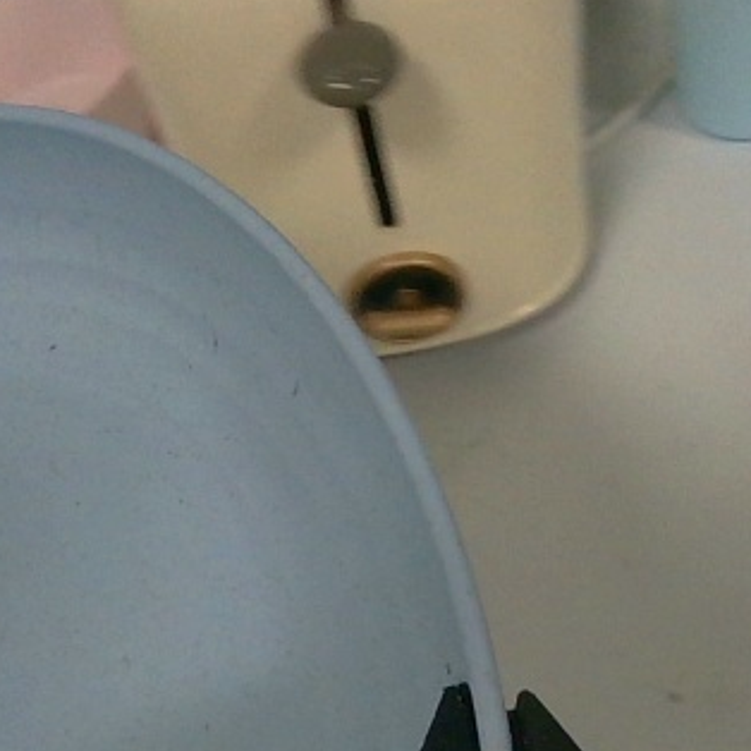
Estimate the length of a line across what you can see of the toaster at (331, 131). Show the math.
Real size ≈ 12.5 cm
Edge pixels: (161, 131), (582, 131)
Size in the image = 582 - 161 = 421 px
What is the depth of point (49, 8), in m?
0.442
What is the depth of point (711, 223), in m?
0.357
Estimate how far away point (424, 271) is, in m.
0.295
